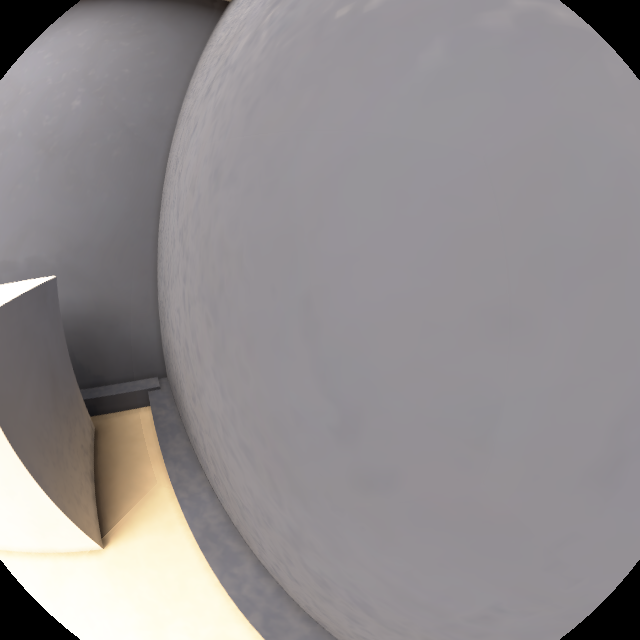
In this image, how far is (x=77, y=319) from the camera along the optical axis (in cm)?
78.9

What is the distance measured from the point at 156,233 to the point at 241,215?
118.7 cm

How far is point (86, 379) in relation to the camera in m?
0.87

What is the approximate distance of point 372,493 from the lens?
97mm

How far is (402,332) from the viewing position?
0.08 metres

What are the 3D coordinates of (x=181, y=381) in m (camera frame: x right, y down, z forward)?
(-0.397, 0.176, 0.597)

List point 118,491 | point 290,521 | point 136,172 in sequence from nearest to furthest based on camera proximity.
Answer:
point 290,521 → point 118,491 → point 136,172

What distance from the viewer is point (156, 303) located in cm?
109.2

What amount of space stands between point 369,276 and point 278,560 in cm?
47.7

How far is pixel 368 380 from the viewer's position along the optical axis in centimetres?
9.4

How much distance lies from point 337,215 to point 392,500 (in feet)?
0.43

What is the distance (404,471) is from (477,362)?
0.06 meters

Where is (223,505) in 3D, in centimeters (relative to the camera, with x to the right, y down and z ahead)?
(-30.4, 58.5, 55.8)

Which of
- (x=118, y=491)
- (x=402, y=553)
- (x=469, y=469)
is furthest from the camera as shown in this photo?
(x=118, y=491)

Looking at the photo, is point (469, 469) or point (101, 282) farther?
point (101, 282)

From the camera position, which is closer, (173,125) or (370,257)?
(370,257)

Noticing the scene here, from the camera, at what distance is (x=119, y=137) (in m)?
0.65

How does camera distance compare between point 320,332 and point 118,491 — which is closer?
point 320,332

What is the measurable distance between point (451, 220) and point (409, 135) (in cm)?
3.7

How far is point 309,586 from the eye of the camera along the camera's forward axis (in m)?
0.19

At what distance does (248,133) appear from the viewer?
0.16 m

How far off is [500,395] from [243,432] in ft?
0.77

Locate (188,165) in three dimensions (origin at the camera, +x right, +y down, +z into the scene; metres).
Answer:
(-0.265, -0.311, 0.364)
